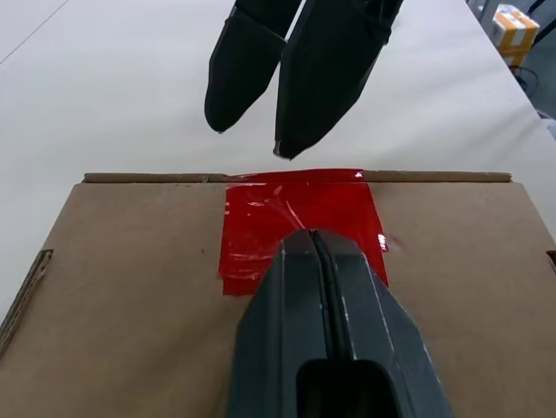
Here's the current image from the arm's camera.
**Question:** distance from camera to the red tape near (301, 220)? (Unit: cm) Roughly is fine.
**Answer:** 11 cm

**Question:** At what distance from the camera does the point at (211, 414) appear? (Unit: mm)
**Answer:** 77 mm

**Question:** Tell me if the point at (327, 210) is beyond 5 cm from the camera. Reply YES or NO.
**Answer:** YES

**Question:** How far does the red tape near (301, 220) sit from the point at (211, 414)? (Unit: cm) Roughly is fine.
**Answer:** 6 cm

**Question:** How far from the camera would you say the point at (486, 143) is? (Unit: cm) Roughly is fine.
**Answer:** 23 cm

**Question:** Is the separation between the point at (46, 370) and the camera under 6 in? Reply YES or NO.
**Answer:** YES

